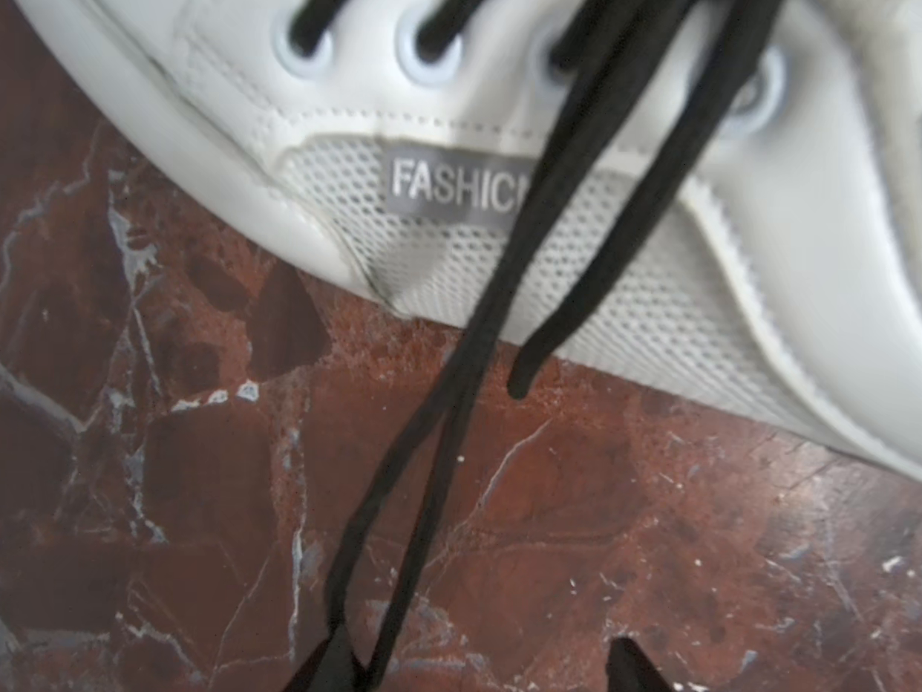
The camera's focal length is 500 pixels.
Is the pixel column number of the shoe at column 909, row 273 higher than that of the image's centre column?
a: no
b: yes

b: yes

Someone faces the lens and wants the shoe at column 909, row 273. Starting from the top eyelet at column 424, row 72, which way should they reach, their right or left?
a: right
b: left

b: left

